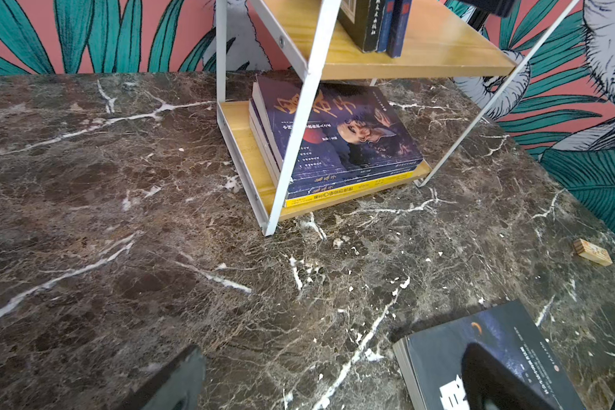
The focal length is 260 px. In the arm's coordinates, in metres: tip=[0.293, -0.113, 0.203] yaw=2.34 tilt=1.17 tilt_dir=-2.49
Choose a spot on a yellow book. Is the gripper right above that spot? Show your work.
Yellow book: pixel (329, 194)
Spot straight below the gripper: (271, 407)
Gap right in the picture ≈ 0.041 m
Gap up in the picture ≈ 0.206 m
Picture right, in the arm's axes = (cos(yaw), sin(yaw)) = (cos(2.34), sin(2.34)) = (-0.696, 0.718)
Picture up, in the arm's axes = (-sin(yaw), cos(yaw)) = (-0.718, -0.696)
Move = gap right · picture right + gap up · picture up = 0.041 · (-0.696, 0.718) + 0.206 · (-0.718, -0.696) = (-0.176, -0.114) m
Goal = tip + move = (0.293, -0.113) + (-0.176, -0.114) = (0.117, -0.227) m
Length of the move = √((-0.176)² + (-0.114)²) = 0.210 m
Lined up (within 0.02 m)? 0.210 ≥ 0.02, so no
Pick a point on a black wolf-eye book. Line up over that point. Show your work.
Black wolf-eye book: pixel (363, 1)
Spot straight below the gripper: (271, 407)
Gap right in the picture ≈ 0.011 m
Gap up in the picture ≈ 0.197 m
Picture right, in the arm's axes = (cos(yaw), sin(yaw)) = (cos(2.34), sin(2.34)) = (-0.696, 0.718)
Picture up, in the arm's axes = (-sin(yaw), cos(yaw)) = (-0.718, -0.696)
Move = gap right · picture right + gap up · picture up = 0.011 · (-0.696, 0.718) + 0.197 · (-0.718, -0.696) = (-0.149, -0.129) m
Goal = tip + move = (0.293, -0.113) + (-0.149, -0.129) = (0.144, -0.242) m
Length of the move = √((-0.149)² + (-0.129)²) = 0.197 m
Lined up before moving (within 0.02 m)? 0.197 ≥ 0.02, so no
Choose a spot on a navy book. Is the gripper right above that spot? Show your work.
Navy book: pixel (399, 4)
Spot straight below the gripper: (271, 407)
Gap right in the picture ≈ 0.038 m
Gap up in the picture ≈ 0.205 m
Picture right, in the arm's axes = (cos(yaw), sin(yaw)) = (cos(2.34), sin(2.34)) = (-0.696, 0.718)
Picture up, in the arm's axes = (-sin(yaw), cos(yaw)) = (-0.718, -0.696)
Move = gap right · picture right + gap up · picture up = 0.038 · (-0.696, 0.718) + 0.205 · (-0.718, -0.696) = (-0.174, -0.115) m
Goal = tip + move = (0.293, -0.113) + (-0.174, -0.115) = (0.119, -0.228) m
Length of the move = √((-0.174)² + (-0.115)²) = 0.209 m
Lined up (within 0.02 m)? 0.209 ≥ 0.02, so no
